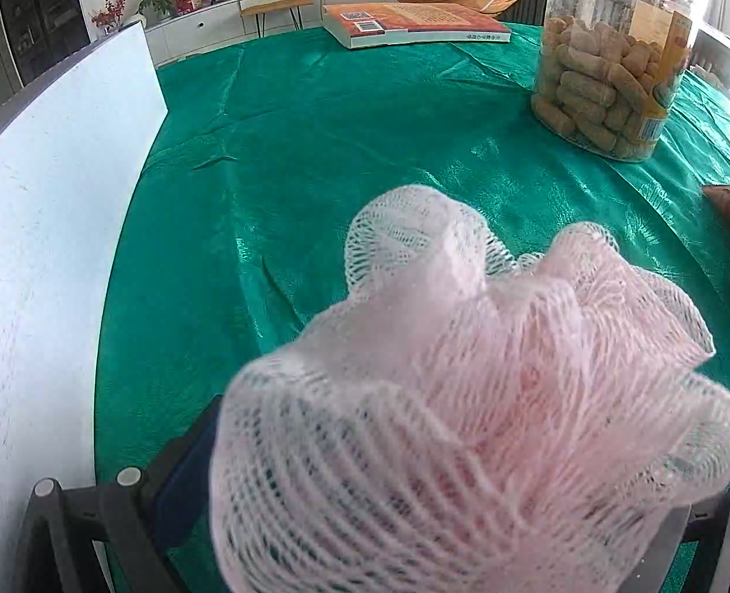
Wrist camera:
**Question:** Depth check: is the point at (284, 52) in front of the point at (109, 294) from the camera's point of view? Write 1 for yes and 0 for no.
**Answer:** 0

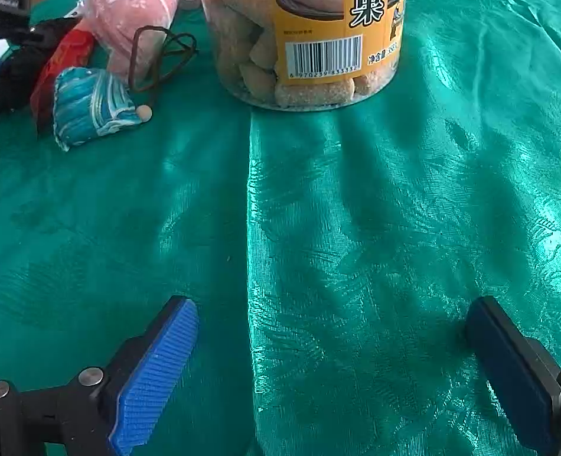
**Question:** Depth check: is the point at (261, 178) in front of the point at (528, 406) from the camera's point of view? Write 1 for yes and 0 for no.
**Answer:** 0

